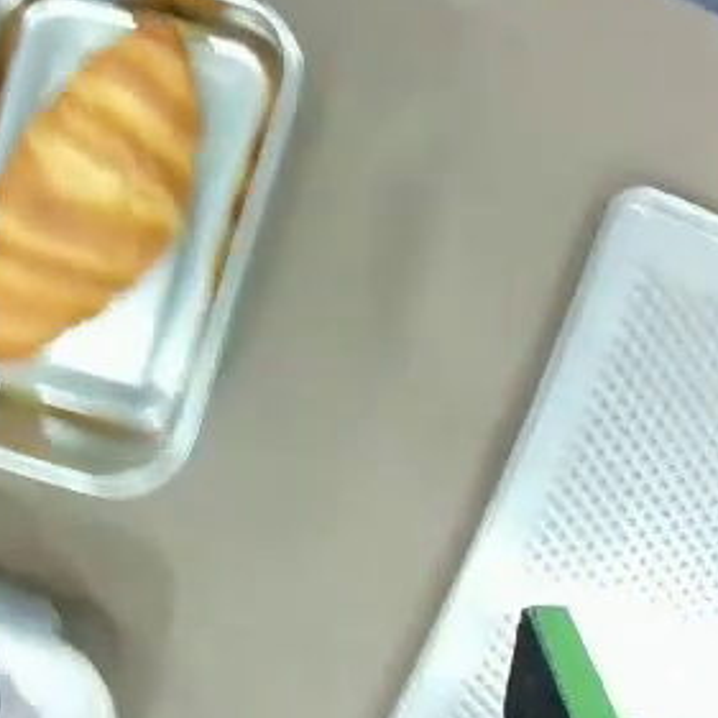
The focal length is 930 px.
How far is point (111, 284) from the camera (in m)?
0.342
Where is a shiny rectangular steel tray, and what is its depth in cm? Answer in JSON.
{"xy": [98, 415], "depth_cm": 38.2}
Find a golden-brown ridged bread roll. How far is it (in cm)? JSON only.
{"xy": [93, 190], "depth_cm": 31.8}
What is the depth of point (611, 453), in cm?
37.8
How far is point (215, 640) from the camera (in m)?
0.407
